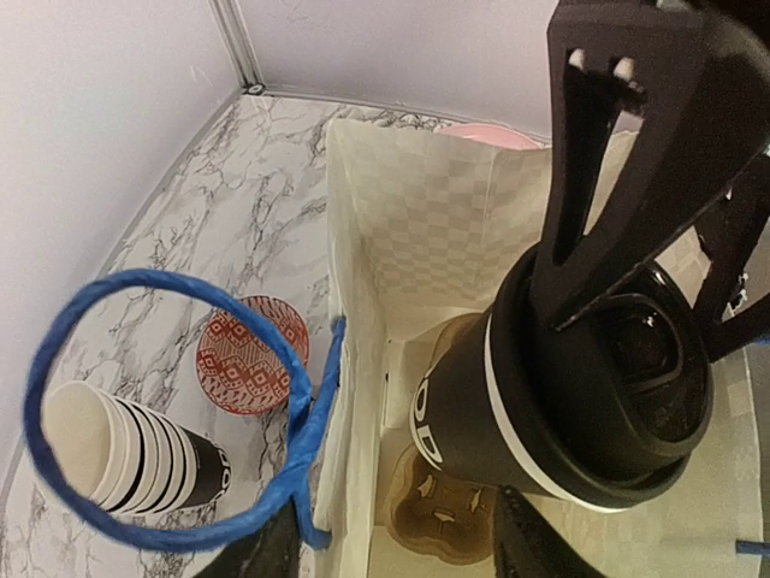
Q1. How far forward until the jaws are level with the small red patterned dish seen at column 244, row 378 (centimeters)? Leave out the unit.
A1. 26.4

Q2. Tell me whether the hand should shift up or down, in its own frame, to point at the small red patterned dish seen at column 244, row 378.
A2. down

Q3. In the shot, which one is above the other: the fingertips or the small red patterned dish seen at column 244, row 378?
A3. the small red patterned dish seen at column 244, row 378

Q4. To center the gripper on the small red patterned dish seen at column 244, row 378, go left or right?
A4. left

